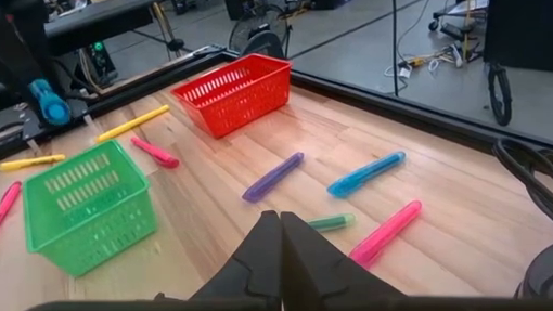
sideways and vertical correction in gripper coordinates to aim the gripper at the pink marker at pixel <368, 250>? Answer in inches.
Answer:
right by 3.2 in, then down by 3.7 in
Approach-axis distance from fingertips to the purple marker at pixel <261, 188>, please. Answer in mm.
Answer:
233 mm
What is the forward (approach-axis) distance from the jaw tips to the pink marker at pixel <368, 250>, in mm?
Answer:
127 mm
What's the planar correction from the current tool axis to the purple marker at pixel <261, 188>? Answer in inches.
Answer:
right by 0.2 in, then down by 3.5 in
